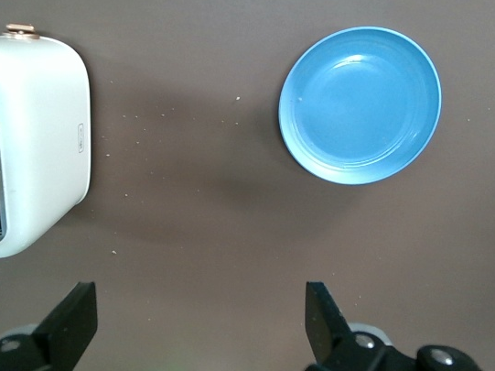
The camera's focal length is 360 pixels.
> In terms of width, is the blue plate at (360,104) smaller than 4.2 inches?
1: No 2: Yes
1: No
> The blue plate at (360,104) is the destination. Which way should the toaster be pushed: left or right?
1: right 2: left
1: right
